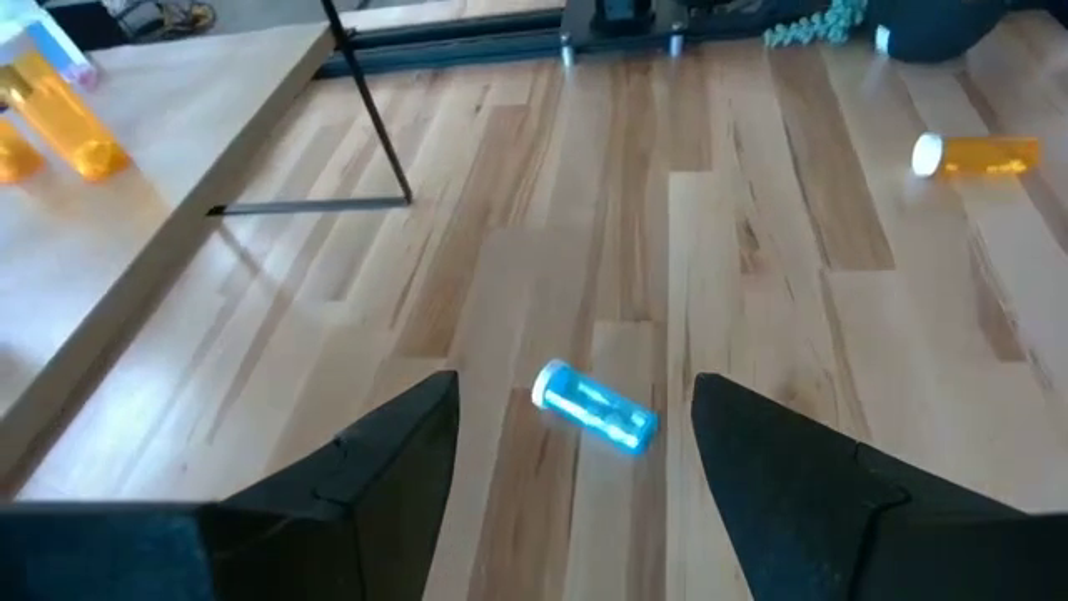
- the blue bottle @ (564, 393) physical width (metres): 0.022
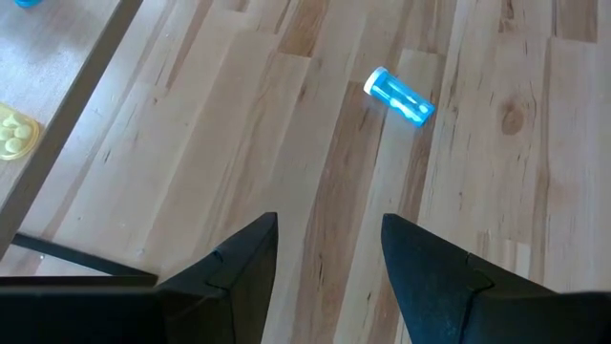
- the light blue bottle @ (385, 86) physical width (metres): 0.023
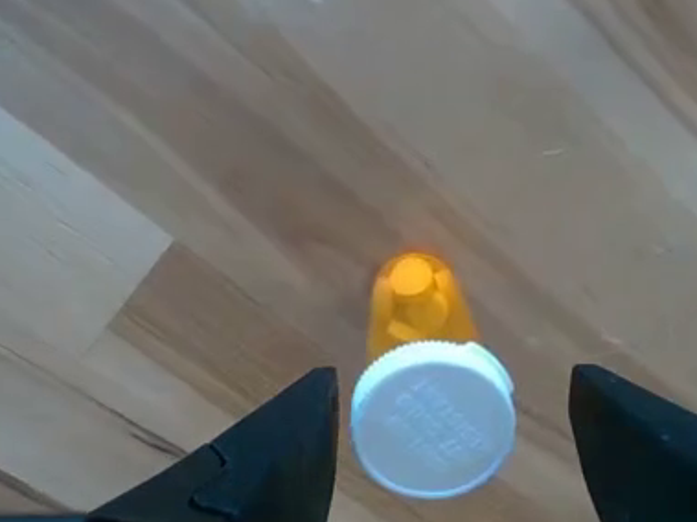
- the white cap @ (434, 390) physical width (metres): 0.024
